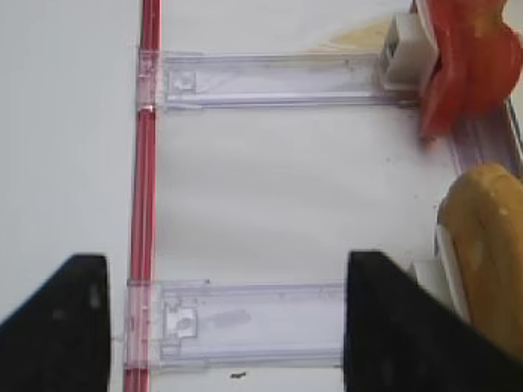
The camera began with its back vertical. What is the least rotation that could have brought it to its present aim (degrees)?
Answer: about 62°
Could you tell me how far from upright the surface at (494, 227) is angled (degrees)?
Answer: about 5°
